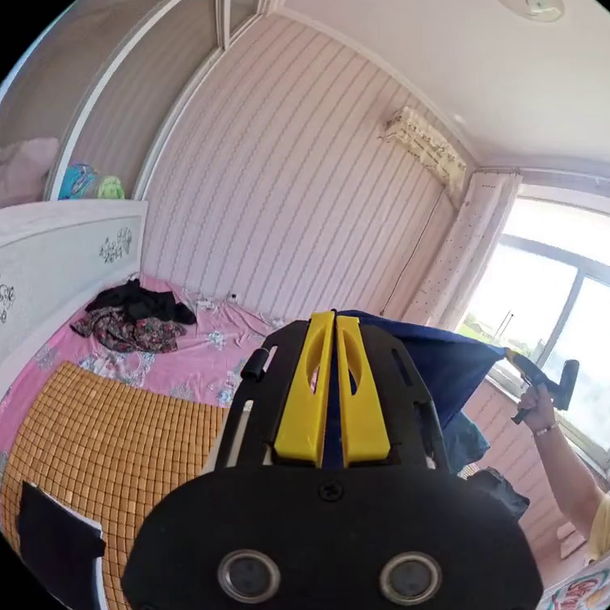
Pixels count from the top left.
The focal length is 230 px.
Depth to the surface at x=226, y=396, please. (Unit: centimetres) 85.3 centimetres
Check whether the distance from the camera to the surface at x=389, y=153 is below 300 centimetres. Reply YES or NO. YES
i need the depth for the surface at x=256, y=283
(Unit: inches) 70.1 inches
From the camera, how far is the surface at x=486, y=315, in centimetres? 160.2 centimetres
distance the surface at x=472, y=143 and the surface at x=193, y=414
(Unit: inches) 122.4 inches
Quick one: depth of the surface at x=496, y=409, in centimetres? 119.8 centimetres
